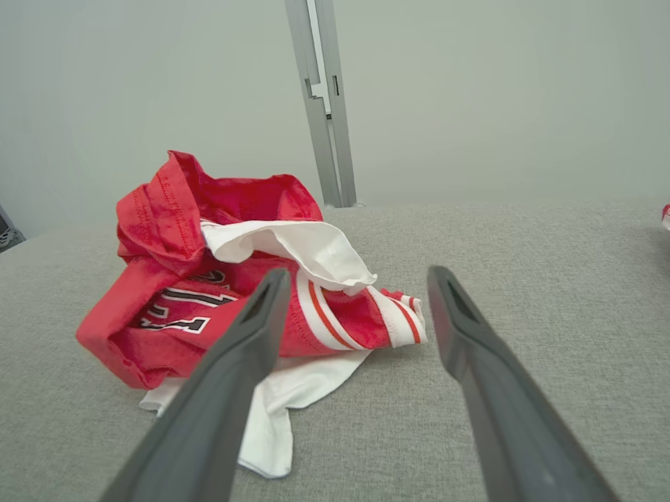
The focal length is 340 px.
The spot at pixel (17, 40) is at a depth of 28 inches.
The range from the camera to the spot at pixel (281, 127) is 28 inches.
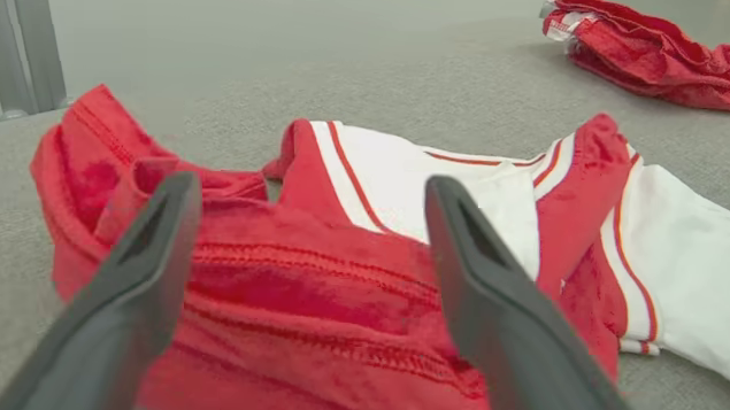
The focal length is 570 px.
The spot at pixel (539, 352) is at a depth of 3 inches.
The range from the camera to the spot at pixel (233, 384) is 6 inches.
